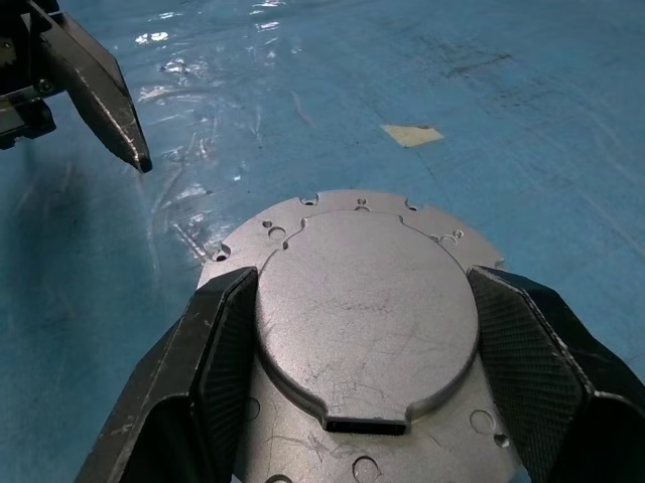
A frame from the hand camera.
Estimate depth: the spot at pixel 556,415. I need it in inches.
roughly 2.5 inches
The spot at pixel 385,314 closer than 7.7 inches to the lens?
yes
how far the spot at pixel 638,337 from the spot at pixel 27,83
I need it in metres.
roughly 0.232 metres
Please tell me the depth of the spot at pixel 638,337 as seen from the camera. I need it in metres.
roughly 0.137 metres
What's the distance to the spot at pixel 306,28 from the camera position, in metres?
roughly 0.362 metres
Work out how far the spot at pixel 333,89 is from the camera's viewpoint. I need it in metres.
roughly 0.277 metres
